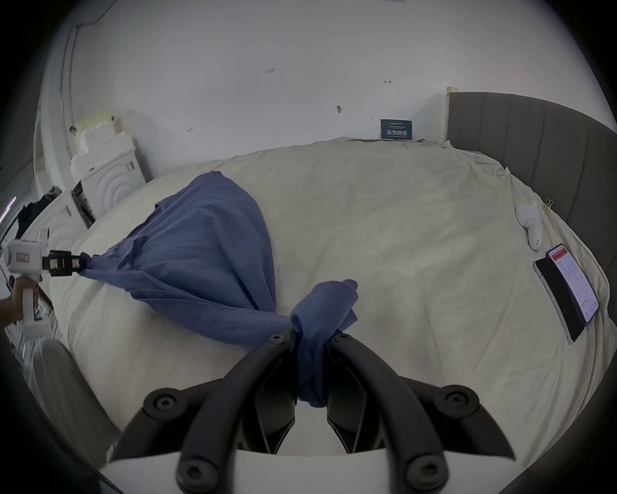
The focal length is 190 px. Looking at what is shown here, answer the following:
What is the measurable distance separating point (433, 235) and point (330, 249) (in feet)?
0.493

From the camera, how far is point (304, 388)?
8.7cm

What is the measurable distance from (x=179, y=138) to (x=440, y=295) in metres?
1.614

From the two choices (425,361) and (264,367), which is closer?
(264,367)

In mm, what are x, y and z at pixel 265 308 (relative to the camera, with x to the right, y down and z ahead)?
(-42, 61, 178)

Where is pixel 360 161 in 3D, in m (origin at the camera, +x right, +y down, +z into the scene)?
(0.150, -0.248, 0.499)

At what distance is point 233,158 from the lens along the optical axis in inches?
35.55

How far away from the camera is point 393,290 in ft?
0.611

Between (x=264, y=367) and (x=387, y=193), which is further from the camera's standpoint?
(x=387, y=193)

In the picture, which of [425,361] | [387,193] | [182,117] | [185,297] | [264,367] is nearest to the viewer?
[264,367]

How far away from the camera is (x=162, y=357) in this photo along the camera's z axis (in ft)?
0.504

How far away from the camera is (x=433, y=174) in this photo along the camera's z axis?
0.374 m

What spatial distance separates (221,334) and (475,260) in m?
0.306

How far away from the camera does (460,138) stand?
56.2 centimetres

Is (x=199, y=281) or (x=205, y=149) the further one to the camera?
(x=205, y=149)

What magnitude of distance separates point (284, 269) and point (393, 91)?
3.508 feet

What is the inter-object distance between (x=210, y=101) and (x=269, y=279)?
4.172ft

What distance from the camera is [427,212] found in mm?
267

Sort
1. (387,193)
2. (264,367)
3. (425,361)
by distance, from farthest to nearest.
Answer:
(387,193)
(425,361)
(264,367)

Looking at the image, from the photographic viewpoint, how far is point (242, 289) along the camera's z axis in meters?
0.188

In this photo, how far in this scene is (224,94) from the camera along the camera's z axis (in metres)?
0.819

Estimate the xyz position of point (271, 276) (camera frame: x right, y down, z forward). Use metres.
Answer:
(-0.043, 0.034, 0.215)

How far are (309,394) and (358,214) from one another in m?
0.258
